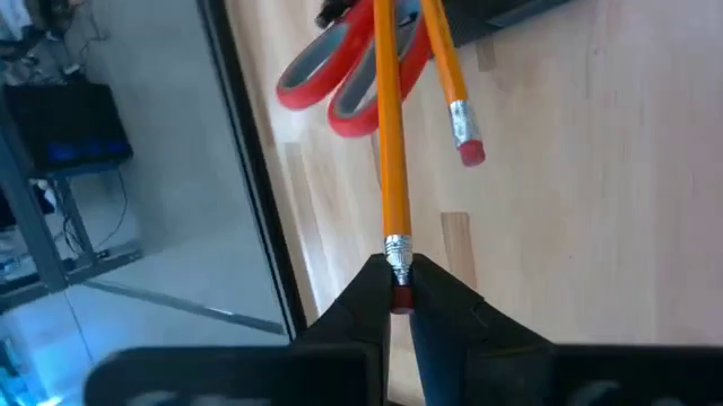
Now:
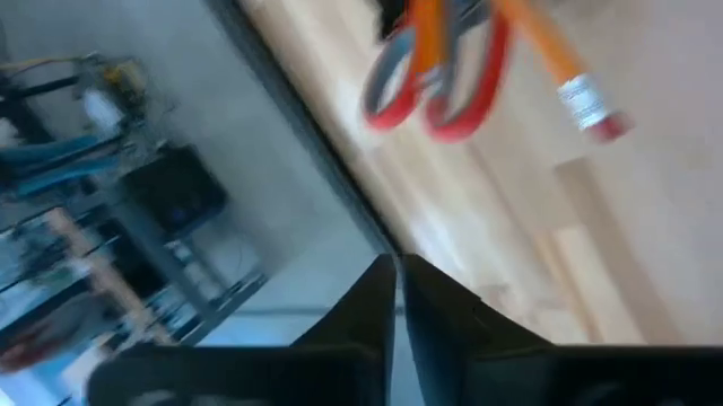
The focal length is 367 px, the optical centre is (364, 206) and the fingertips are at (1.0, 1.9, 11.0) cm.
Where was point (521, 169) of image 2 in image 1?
[414, 208]
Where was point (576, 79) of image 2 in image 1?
[461, 102]
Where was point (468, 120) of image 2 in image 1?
[369, 118]
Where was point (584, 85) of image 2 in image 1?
[464, 110]
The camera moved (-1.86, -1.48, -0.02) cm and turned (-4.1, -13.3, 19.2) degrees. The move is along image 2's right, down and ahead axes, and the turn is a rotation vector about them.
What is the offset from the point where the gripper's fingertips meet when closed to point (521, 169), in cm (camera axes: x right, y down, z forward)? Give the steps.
In image 1: (414, 208)
Lens distortion: small
Without the rotation = (414, 208) rotated by (4.1, 13.3, -19.2) degrees = (497, 149)
Parallax in x = 497 − 521 = -24 px
Pixels from centre = 497 − 364 = 133 px
Depth = (focal length × move right − pixels from centre × move ahead) ÷ parallax = (367 × (-1.86) − 133 × (-0.02)) ÷ (-24) = (-682.62 − (-2.66)) ÷ (-24) = -679.96 ÷ (-24) = 28.3 cm
Right of the camera = (x − centre x) × depth ÷ focal length = (521 − 364) × 28.3 ÷ 367 = 12.1 cm
Down from the camera = (y − centre y) × depth ÷ focal length = (169 − 206) × 28.3 ÷ 367 = -2.9 cm
Offset = (right, down, depth) − fingertips = (12.1, -2.9, 28.3) − (1.0, 1.9, 11.0) = (11.1, -4.8, 17.3) cm
If I closed now, would that point be between the fingertips? no
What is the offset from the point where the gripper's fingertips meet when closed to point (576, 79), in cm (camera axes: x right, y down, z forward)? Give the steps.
In image 1: (461, 102)
Lens distortion: small
Without the rotation = (461, 102) rotated by (4.1, 13.3, -19.2) degrees = (512, 19)
Parallax in x = 512 − 576 = -64 px
Pixels from centre = 512 − 364 = 148 px
Depth = (focal length × move right − pixels from centre × move ahead) ÷ parallax = (367 × (-1.86) − 148 × (-0.02)) ÷ (-64) = (-682.62 − (-2.96)) ÷ (-64) = -679.66 ÷ (-64) = 10.6 cm
Right of the camera = (x − centre x) × depth ÷ focal length = (576 − 364) × 10.6 ÷ 367 = 6.1 cm
Down from the camera = (y − centre y) × depth ÷ focal length = (79 − 206) × 10.6 ÷ 367 = -3.7 cm
Offset = (right, down, depth) − fingertips = (6.1, -3.7, 10.6) − (1.0, 1.9, 11.0) = (5.1, -5.6, -0.4) cm
If I closed now, would that point be between the fingertips? no
